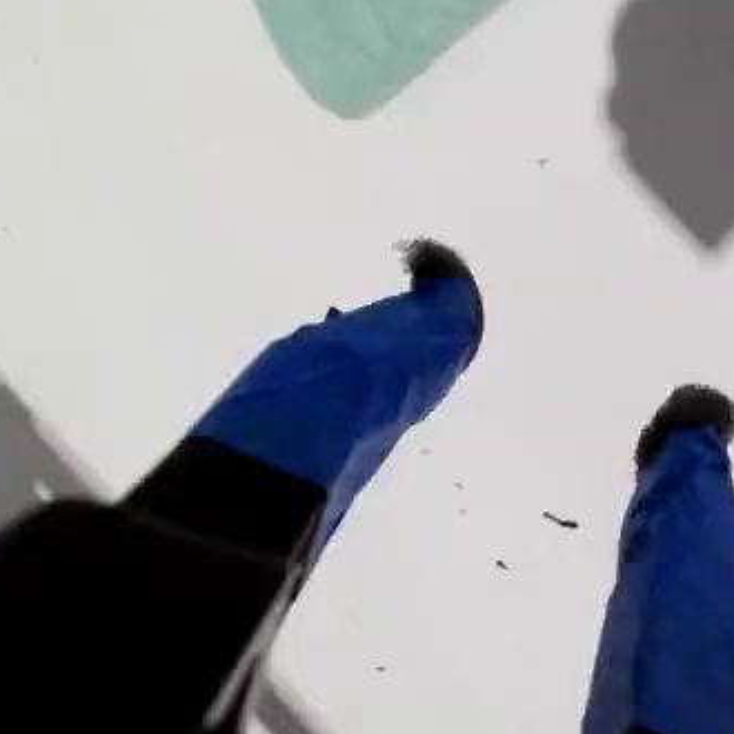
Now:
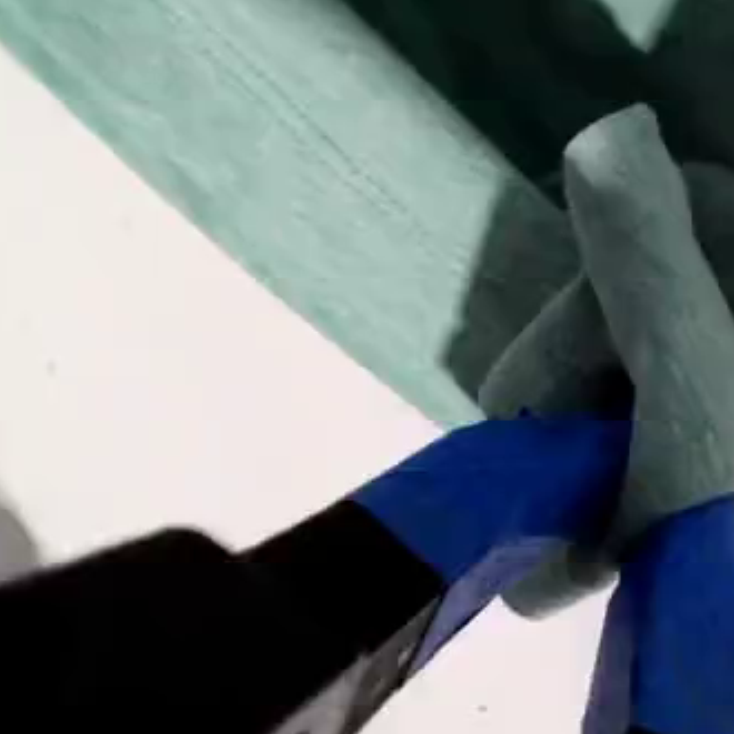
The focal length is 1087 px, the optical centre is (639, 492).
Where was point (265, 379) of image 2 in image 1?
[170, 157]
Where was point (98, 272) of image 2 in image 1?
[21, 100]
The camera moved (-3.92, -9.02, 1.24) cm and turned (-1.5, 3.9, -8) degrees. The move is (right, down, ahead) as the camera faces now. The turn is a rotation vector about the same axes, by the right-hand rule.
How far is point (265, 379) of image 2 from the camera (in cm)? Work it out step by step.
Same point in image 1: (170, 157)
Lens distortion: small
Without the rotation = (170, 157) rotated by (1.5, -3.9, 8) degrees = (131, 45)
Disparity in y = 45 - 379 = -334 px
Pixels from centre = 45 - 492 = -447 px
Depth = (focal length · move down - pixels from centre · move ahead) / disparity = (1087 · (-9.02) - (-447) · 1.24) / (-334) = (-9804.74 - (-554.28)) / (-334) = -9250.46 / (-334) = 27.7 cm
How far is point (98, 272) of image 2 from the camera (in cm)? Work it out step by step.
Same point in image 1: (21, 100)
Lens distortion: too large to triangulate
Depth ≈ 29.5 cm
